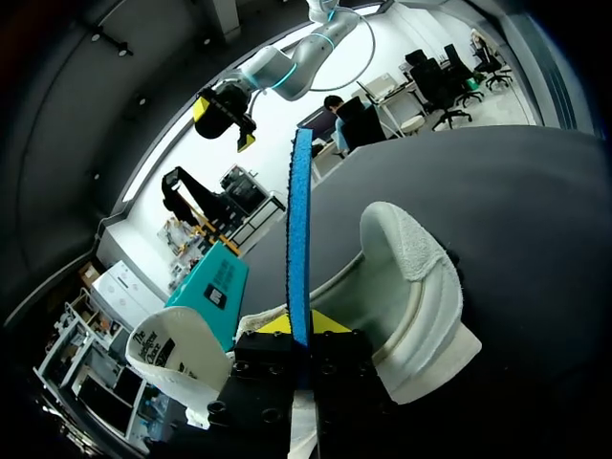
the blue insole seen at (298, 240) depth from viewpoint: 7.6 cm
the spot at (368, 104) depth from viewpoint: 164.1 cm
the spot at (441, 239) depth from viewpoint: 18.4 cm
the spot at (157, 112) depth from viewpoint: 202.7 cm
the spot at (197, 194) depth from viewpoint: 204.5 cm
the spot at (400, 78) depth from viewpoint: 264.8 cm
